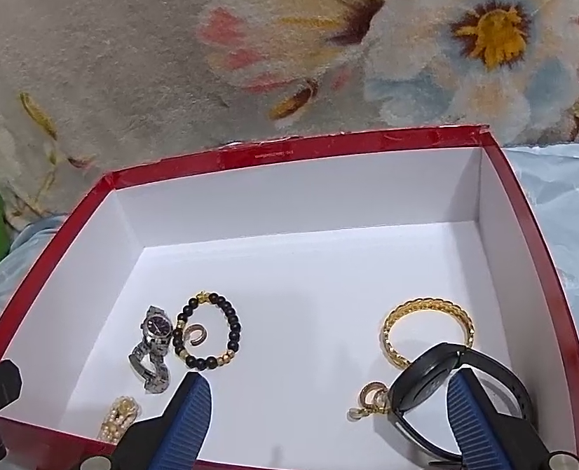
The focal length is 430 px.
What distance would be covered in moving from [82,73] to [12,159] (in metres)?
0.179

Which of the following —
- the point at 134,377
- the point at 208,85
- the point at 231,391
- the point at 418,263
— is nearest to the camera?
the point at 231,391

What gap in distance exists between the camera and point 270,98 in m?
0.401

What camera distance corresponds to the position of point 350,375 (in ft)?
0.851

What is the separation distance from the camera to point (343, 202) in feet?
1.145

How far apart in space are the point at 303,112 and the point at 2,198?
1.487 feet

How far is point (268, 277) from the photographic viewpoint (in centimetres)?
34.5

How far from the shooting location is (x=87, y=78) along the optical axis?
39.4 cm

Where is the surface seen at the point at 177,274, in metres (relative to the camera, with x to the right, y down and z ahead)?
(-0.099, 0.034, 0.374)

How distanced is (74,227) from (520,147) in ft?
1.412

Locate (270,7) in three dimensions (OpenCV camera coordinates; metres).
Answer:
(-0.020, -0.193, 0.332)

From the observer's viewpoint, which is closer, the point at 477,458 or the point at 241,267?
the point at 477,458

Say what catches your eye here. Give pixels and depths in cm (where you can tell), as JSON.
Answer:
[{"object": "small gold ring charm", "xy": [373, 400]}, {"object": "silver watch", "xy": [152, 344], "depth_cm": 30.7}, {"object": "gold bracelet", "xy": [425, 330]}, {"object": "pearl bracelet", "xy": [118, 417]}, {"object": "black watch", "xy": [432, 386], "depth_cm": 22.0}, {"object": "red box", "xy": [555, 284], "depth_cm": 17.0}]

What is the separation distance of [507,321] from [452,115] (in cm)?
22.3

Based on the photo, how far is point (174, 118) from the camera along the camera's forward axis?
1.412 ft

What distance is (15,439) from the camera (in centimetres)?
18.9

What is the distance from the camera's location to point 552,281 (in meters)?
0.173

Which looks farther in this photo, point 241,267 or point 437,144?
point 241,267
